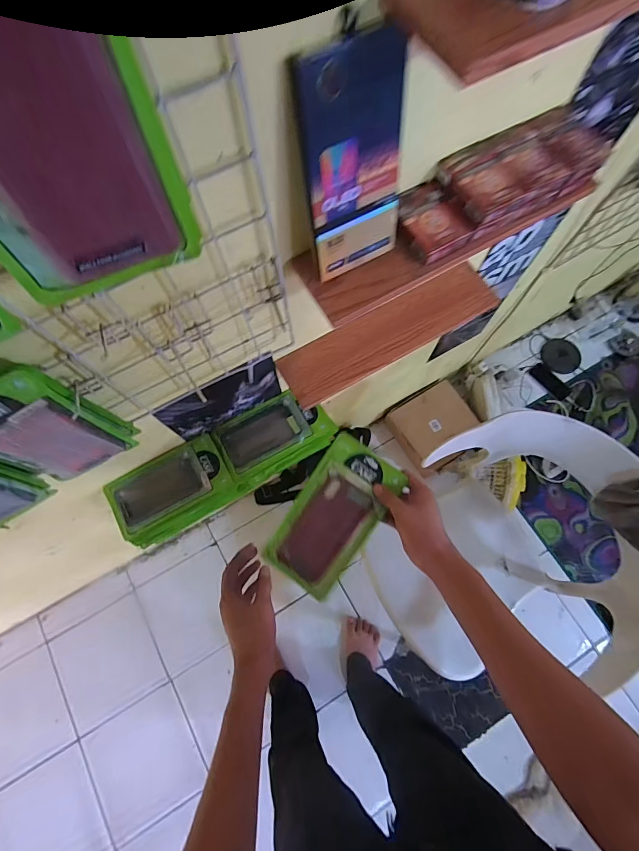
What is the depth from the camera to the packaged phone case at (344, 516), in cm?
53.3
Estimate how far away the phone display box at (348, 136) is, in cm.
36.6
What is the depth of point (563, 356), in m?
1.532
